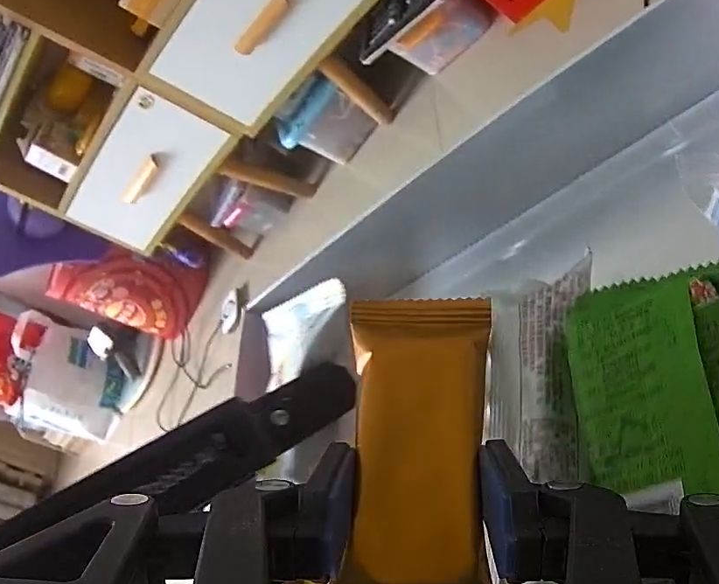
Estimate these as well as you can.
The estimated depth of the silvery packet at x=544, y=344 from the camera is 6.9 inches.
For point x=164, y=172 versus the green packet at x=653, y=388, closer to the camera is the green packet at x=653, y=388.
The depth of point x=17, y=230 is 49.8 inches.
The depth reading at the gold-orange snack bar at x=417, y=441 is 5.0 inches.
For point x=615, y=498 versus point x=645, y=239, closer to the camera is point x=615, y=498.
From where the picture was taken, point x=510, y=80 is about 33.7 inches away.
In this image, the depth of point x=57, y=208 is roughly 46.4 inches.
